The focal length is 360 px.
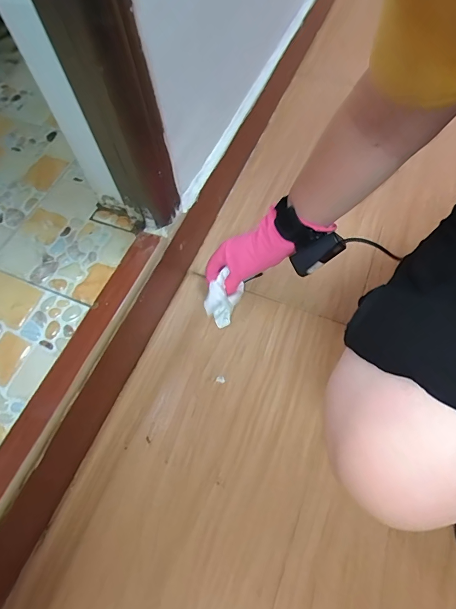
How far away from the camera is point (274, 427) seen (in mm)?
513

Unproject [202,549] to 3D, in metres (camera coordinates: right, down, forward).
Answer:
(-0.031, 0.299, 0.451)

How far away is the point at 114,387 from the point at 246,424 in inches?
7.80

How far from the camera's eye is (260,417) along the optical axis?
52.0cm

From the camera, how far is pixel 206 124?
0.542 m

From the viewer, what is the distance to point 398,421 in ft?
0.879

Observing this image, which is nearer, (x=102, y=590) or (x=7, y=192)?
(x=102, y=590)

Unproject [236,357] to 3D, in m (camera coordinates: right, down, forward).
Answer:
(0.013, 0.081, 0.561)

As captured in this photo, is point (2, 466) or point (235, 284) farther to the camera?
point (235, 284)

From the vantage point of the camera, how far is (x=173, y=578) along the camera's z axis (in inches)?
17.22

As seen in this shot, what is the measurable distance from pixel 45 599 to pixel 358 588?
0.365 meters

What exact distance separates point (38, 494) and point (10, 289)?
282 millimetres

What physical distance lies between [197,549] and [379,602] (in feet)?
0.702

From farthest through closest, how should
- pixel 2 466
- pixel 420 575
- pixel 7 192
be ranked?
pixel 7 192, pixel 420 575, pixel 2 466

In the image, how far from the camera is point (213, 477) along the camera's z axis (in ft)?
1.597

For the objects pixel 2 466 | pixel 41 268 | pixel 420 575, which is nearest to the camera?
pixel 2 466

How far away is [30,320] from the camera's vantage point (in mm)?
507

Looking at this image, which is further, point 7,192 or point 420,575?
point 7,192

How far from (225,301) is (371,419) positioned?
326mm

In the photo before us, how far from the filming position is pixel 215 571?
442 millimetres

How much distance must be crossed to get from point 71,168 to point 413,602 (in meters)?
0.785

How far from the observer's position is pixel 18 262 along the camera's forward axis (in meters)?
0.555

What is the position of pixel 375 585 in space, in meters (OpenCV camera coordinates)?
(0.170, 0.323, 0.428)
